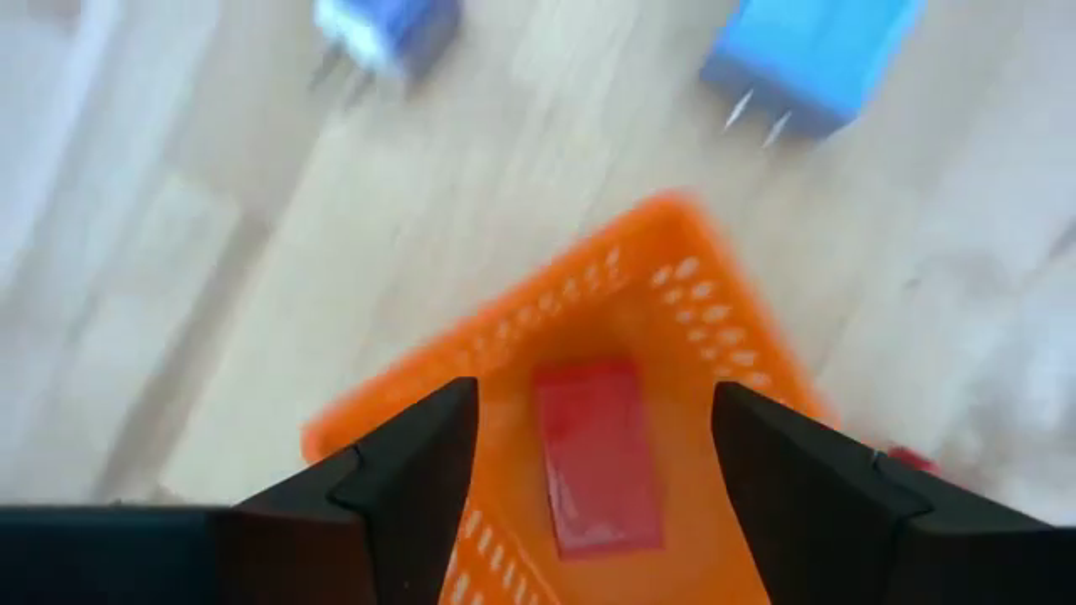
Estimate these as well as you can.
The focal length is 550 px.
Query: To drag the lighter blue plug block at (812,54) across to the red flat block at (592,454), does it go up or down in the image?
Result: down
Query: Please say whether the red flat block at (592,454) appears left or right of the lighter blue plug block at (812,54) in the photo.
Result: left
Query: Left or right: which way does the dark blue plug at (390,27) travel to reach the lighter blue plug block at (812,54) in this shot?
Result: right
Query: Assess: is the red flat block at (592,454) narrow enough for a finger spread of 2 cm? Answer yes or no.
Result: no
